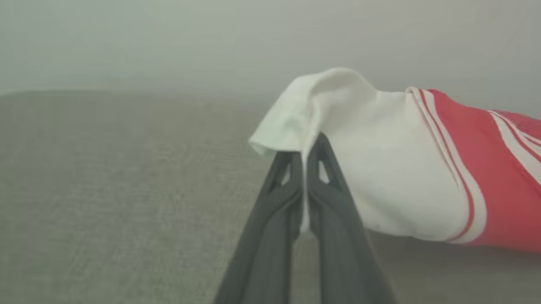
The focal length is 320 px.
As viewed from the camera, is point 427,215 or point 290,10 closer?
point 427,215

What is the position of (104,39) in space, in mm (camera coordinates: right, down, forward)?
(-256, -175, 517)

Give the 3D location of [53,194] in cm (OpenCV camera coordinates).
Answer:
(-15.1, 2.9, 24.9)

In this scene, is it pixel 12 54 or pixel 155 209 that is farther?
pixel 12 54

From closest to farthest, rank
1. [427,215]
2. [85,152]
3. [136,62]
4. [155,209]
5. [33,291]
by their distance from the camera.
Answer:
[427,215], [33,291], [155,209], [85,152], [136,62]

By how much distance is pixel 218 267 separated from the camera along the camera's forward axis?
0.671 feet

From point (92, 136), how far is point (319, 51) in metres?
0.308

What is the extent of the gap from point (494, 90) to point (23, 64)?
0.777 m

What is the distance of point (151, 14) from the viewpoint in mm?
476

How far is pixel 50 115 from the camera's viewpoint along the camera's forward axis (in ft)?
1.092

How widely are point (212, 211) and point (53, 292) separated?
0.309 feet

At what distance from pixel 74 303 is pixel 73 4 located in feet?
1.503

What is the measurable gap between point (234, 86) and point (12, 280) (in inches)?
15.07

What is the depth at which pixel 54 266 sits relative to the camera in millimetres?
206

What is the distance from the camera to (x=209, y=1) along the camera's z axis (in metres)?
0.446

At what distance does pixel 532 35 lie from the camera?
39.0 cm

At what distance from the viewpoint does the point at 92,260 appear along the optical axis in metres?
0.208

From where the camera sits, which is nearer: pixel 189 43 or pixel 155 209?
pixel 155 209

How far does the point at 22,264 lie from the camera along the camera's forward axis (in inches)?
8.18

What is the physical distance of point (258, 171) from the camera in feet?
0.887

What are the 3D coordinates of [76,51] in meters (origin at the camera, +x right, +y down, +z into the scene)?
(-0.308, -0.161, 0.539)

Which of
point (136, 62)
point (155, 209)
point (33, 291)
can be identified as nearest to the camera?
point (33, 291)

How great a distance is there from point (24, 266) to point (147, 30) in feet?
1.248
